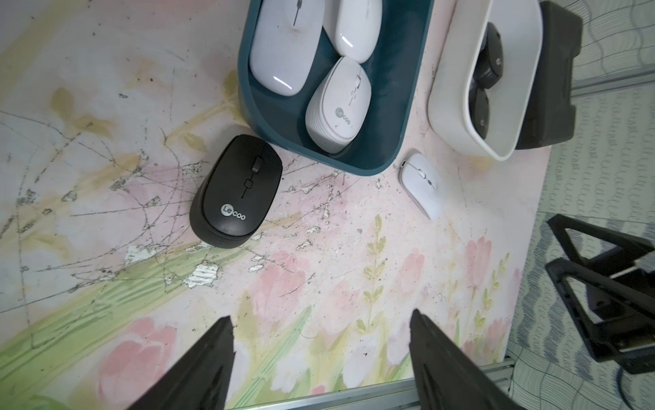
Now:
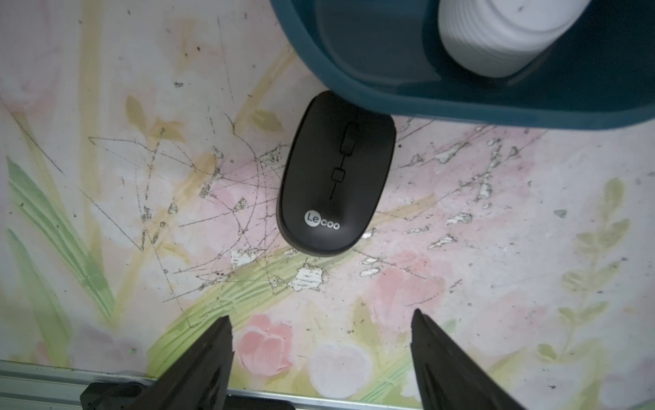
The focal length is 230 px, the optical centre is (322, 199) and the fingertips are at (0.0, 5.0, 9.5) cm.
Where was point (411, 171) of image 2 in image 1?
[288, 195]
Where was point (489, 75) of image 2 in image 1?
[327, 151]
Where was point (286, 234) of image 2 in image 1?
[200, 224]
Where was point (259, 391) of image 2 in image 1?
out of view
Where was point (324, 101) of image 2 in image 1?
[244, 139]
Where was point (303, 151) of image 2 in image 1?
[226, 165]
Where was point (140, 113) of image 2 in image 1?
[68, 104]
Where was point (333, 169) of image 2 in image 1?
[245, 179]
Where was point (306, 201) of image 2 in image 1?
[224, 197]
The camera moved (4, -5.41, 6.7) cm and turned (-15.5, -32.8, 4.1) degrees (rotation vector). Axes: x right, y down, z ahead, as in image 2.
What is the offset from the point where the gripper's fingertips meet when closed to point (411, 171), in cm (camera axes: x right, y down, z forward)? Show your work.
Match in image 1: (288, 195)
Lens distortion: small
Corrected for the turn = (288, 195) rotated by (15.5, 32.8, -4.1) degrees = (426, 123)
Shift in y = 123 − 171 = -48 px
Pixels from centre = 123 − 199 = -76 px
Depth = (focal length × move down − pixels from centre × move ahead) ÷ shift = (230 × (-5.41) − (-76) × 6.7) ÷ (-48) = (-1244.3 − (-509.2)) ÷ (-48) = -735.1 ÷ (-48) = 15.3 cm
Right of the camera ≈ 5.9 cm
Down from the camera ≈ -1.7 cm
Offset = (right, down, depth) − fingertips = (5.9, -1.7, 15.3) − (0.0, 5.0, 9.5) = (5.9, -6.7, 5.8) cm
Would the fingertips close on that exact spot? no
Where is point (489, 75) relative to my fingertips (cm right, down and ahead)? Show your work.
Match in image 1: (327, 151)
Lens distortion: small
Corrected for the turn = (327, 151) rotated by (15.5, 32.8, -4.1) degrees = (480, 53)
Shift in y = 53 − 75 = -22 px
Pixels from centre = 53 − 199 = -146 px
Depth = (focal length × move down − pixels from centre × move ahead) ÷ shift = (230 × (-5.41) − (-146) × 6.7) ÷ (-22) = (-1244.3 − (-978.2)) ÷ (-22) = -266.1 ÷ (-22) = 12.1 cm
Right of the camera ≈ 8.7 cm
Down from the camera ≈ -6.1 cm
Offset = (right, down, depth) − fingertips = (8.7, -6.1, 12.1) − (0.0, 5.0, 9.5) = (8.7, -11.1, 2.6) cm
Would the fingertips close on that exact spot? no
